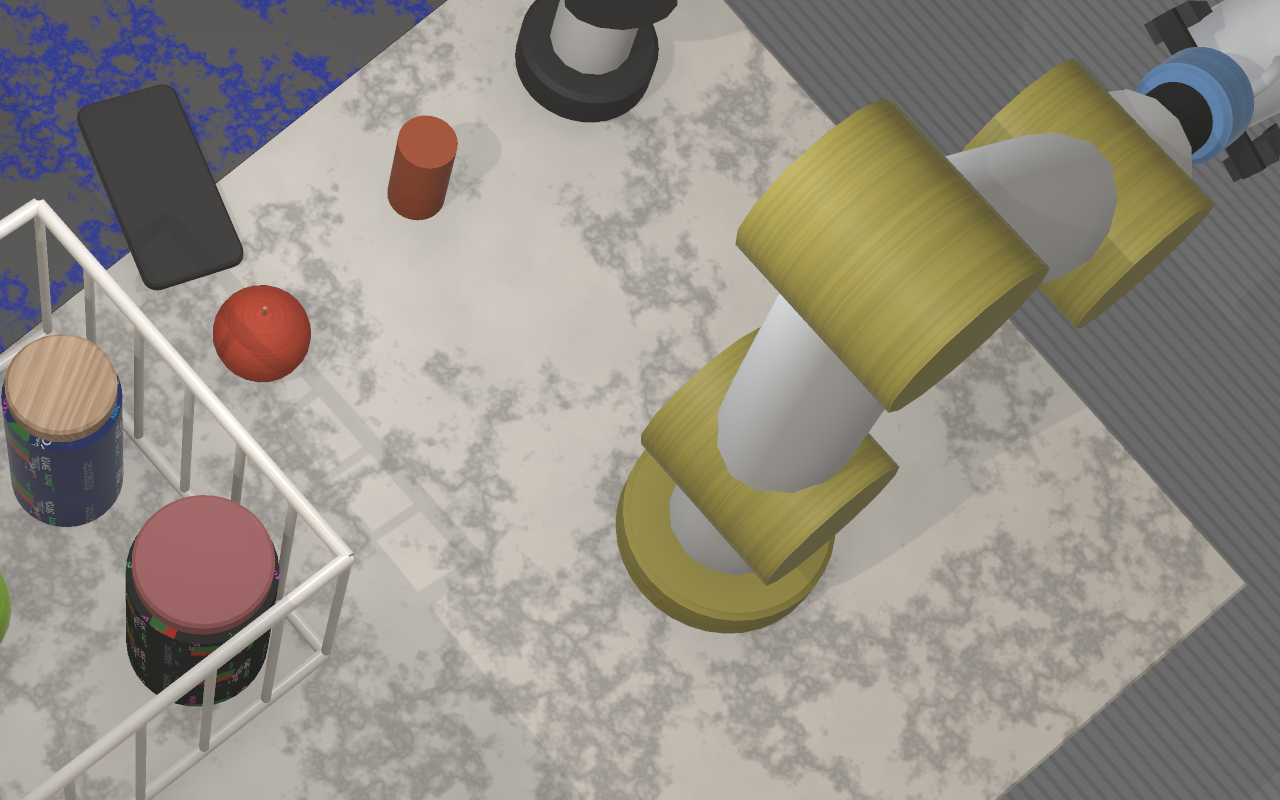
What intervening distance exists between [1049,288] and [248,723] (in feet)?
1.82

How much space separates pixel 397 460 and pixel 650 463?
0.17 metres

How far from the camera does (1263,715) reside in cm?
255.5

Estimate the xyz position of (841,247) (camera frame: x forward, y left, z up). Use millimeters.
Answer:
(1189, -98, 75)

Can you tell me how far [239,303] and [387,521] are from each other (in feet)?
0.56

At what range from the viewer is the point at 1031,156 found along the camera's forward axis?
4.348 ft

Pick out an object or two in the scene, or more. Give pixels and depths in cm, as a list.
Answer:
- jar (64, 430): 139.6 cm
- phone (160, 187): 162.8 cm

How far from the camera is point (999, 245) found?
1193 mm

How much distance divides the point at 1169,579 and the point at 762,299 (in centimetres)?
33.8

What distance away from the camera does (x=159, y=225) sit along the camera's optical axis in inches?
63.64

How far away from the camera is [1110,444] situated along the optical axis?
1698mm

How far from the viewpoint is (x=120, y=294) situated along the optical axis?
1.40 metres

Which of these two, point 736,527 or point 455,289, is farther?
point 455,289

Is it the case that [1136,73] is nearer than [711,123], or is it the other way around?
[711,123]

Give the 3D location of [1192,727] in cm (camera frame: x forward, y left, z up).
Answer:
(253.4, -57.5, -34.1)

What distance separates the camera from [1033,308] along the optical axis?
2.70 metres

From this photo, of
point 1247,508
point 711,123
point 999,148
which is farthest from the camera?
point 1247,508

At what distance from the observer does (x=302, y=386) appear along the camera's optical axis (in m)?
1.60
